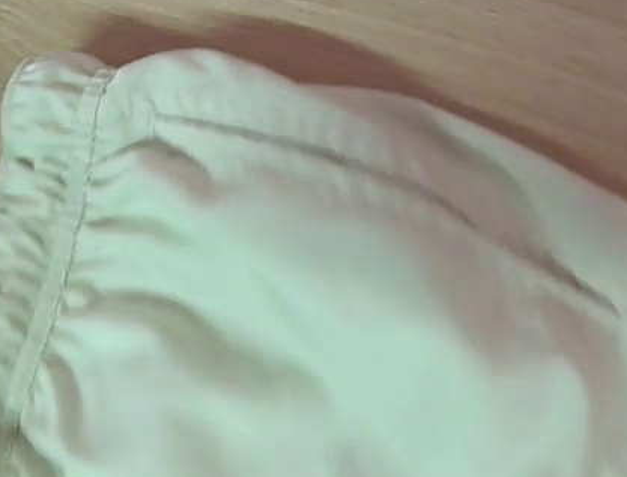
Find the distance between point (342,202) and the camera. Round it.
about 21 centimeters
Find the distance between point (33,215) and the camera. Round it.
about 23 centimeters
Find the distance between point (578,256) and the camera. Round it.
about 19 centimeters
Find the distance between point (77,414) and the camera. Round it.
about 22 centimeters
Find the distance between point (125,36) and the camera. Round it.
about 25 centimeters
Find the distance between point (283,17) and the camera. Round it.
about 23 centimeters
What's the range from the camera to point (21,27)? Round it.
about 27 centimeters
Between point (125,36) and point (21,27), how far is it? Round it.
about 7 centimeters
